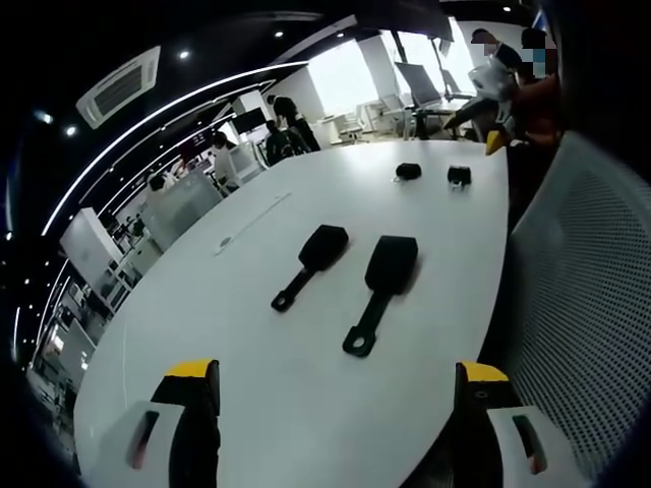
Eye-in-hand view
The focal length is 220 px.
What's the camera's distance to the point at 154,269? Round it. Reply in plain English.
As far as I can tell, the point at 154,269 is 69cm from the camera.
Camera distance of the point at 334,79? Round it. Reply in plain English.
The point at 334,79 is at a depth of 346cm.
Of the point at 288,432 and the point at 450,290, which is a longer way from the camera? Reply in plain English.
Comparing the point at 288,432 with the point at 450,290, the object at greater depth is the point at 450,290.
For this image, determine the depth of the point at 328,279. Round it. Reply in plain English.
The camera is separated from the point at 328,279 by 30cm.
Camera distance of the point at 496,176? Round it. Reply in plain English.
The point at 496,176 lies at roughly 35cm from the camera.
What depth does the camera see the point at 439,263 at? Round it. Reply in plain English.
Measured from the camera, the point at 439,263 is 25cm away.
Tell me the distance between the point at 334,79 and the point at 328,279. Round it. Reply in plain English.
As the crow flies, the point at 334,79 to the point at 328,279 is 502cm.
